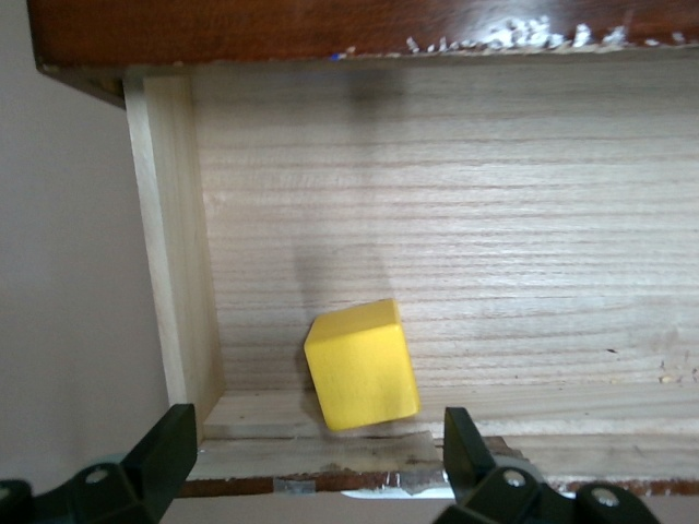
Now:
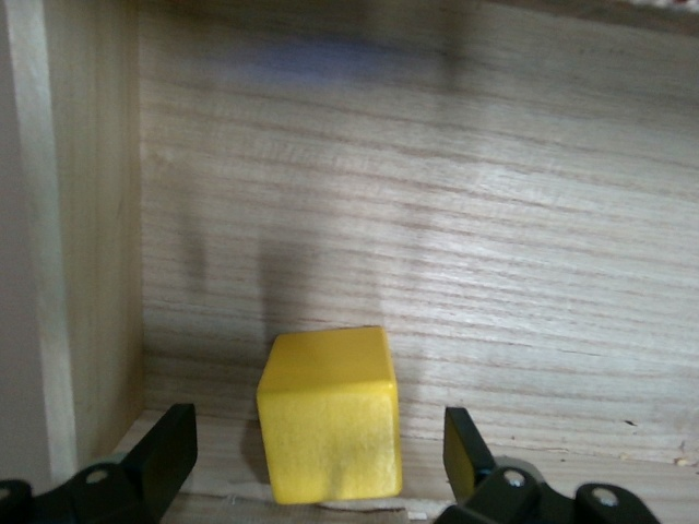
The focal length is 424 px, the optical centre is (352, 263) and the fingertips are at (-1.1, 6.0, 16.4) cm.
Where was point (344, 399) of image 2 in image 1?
[366, 342]
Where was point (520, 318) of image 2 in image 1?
[499, 276]
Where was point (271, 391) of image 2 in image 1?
[313, 341]
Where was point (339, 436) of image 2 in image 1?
[366, 371]
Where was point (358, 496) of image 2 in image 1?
[389, 418]
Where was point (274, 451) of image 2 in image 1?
[322, 388]
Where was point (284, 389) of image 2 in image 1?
[322, 338]
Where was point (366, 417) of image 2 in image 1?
[384, 354]
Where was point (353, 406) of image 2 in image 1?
[373, 347]
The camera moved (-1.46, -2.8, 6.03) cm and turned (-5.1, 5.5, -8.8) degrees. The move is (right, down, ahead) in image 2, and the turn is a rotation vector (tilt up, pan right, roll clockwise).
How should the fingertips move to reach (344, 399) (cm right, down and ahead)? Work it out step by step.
Match in image 1: (366, 342)
Lens distortion: small
Corrected for the turn = (366, 342) rotated by (5.1, -5.5, 8.8) degrees = (316, 302)
Shift in y = 302 - 399 = -97 px
Pixels from centre = 302 - 263 = 39 px
Depth = (focal length * move down - pixels from centre * move ahead) / shift = (424 * (-2.8) - 39 * 6.03) / (-97) = (-1187.2 - 235.17) / (-97) = -1422.37 / (-97) = 14.7 cm
Right of the camera = (x - centre x) * depth / focal length = (344 - 352) * 14.7 / 424 = -0.3 cm
Down from the camera = (y - centre y) * depth / focal length = (399 - 263) * 14.7 / 424 = 4.7 cm
Offset = (right, down, depth) - fingertips = (-0.3, 4.7, 14.7) - (-1.1, 6.0, 16.4) = (0.8, -1.3, -1.7) cm
Would the fingertips close on that exact spot? maybe
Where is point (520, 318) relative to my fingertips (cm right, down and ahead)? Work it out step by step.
Match in image 1: (499, 276)
Lens distortion: small
Corrected for the turn = (499, 276) rotated by (5.1, -5.5, 8.8) degrees = (454, 257)
Shift in x = 454 - 520 = -66 px
Pixels from centre = 454 - 352 = 102 px
Depth = (focal length * move right - pixels from centre * move ahead) / shift = (424 * (-1.46) - 102 * 6.03) / (-66) = (-619.04 - 615.06) / (-66) = -1234.1 / (-66) = 18.7 cm
Right of the camera = (x - centre x) * depth / focal length = (520 - 352) * 18.7 / 424 = 7.4 cm
Down from the camera = (y - centre y) * depth / focal length = (318 - 263) * 18.7 / 424 = 2.4 cm
Offset = (right, down, depth) - fingertips = (7.4, 2.4, 18.7) - (-1.1, 6.0, 16.4) = (8.5, -3.6, 2.3) cm
Would the fingertips close on that exact spot? no
